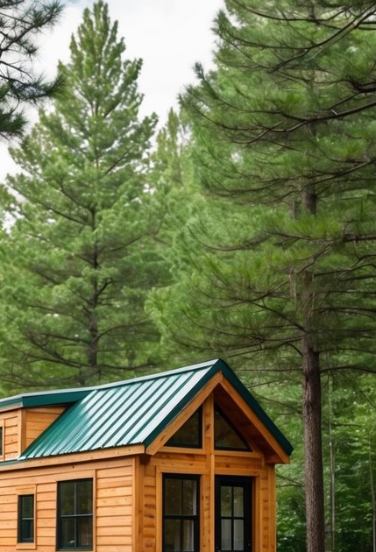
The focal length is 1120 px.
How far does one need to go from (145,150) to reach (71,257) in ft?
11.1

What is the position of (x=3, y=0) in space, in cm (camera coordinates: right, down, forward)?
(-179, -267, 1090)

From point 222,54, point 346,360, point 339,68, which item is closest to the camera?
point 339,68

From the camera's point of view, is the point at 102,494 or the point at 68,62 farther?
the point at 68,62

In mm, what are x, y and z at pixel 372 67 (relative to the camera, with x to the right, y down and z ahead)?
(2290, -2599, 14102)

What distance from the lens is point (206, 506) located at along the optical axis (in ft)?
50.1

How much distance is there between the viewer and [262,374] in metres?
23.7

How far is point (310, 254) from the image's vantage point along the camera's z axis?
14564 millimetres

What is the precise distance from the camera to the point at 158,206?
2830cm

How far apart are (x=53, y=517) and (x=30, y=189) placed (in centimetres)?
1347

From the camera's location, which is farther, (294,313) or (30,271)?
(30,271)

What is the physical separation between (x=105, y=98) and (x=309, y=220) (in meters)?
14.9

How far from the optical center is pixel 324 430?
36.5m

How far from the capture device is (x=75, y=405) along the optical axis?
1779cm

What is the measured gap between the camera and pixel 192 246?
22.0 metres

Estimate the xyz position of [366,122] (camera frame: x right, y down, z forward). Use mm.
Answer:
(3265, -2805, 20641)

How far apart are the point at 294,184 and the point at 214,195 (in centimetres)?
298

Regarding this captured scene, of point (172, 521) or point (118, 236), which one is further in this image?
point (118, 236)

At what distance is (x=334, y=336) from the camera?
19.7 m

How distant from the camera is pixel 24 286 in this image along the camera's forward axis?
2699 cm

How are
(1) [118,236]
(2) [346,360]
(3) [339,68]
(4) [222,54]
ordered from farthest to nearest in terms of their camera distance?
(1) [118,236] → (2) [346,360] → (4) [222,54] → (3) [339,68]

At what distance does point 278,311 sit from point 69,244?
1004 cm

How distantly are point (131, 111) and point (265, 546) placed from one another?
14.9 m
